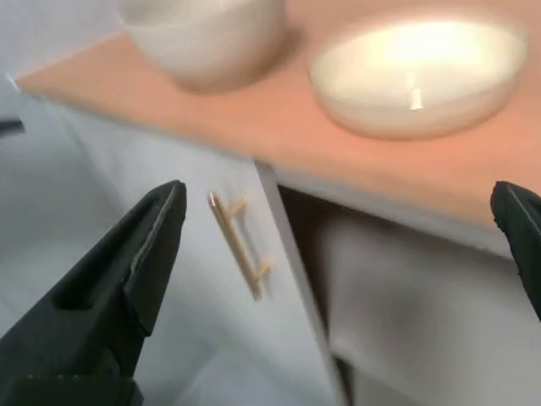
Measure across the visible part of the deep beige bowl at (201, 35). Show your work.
Physical size ≈ 12.6 cm
Edges: (130, 35), (284, 35)
Size in pixels = 284 - 130 = 154 px
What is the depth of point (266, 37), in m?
0.34
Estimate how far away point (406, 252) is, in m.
0.64
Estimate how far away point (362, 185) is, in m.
0.23
